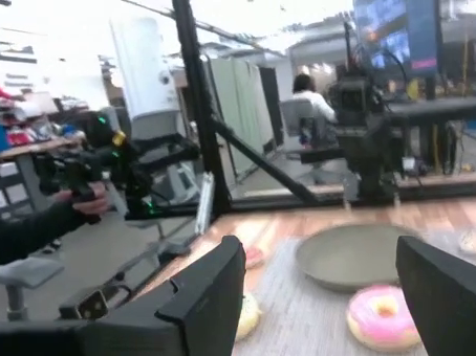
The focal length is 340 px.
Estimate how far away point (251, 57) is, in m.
4.63
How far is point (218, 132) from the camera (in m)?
0.78
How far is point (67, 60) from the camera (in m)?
4.13
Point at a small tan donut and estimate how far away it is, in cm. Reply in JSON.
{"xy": [250, 317], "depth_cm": 39.1}
